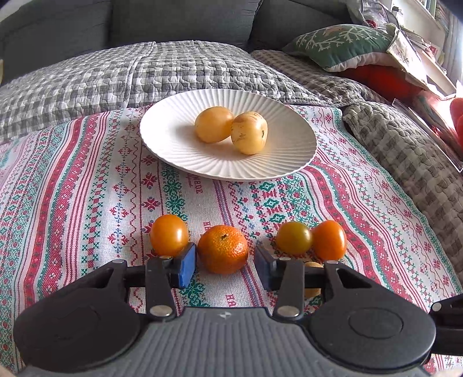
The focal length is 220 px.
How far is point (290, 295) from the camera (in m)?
0.071
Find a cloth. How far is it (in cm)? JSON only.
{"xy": [84, 190], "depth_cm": 19.7}
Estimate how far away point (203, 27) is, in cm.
61.9
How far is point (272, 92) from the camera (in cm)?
35.8
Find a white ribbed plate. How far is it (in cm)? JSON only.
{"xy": [166, 127], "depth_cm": 25.2}
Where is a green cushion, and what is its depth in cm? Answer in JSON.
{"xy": [340, 47], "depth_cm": 39.6}
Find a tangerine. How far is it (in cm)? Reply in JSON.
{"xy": [222, 249], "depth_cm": 14.9}
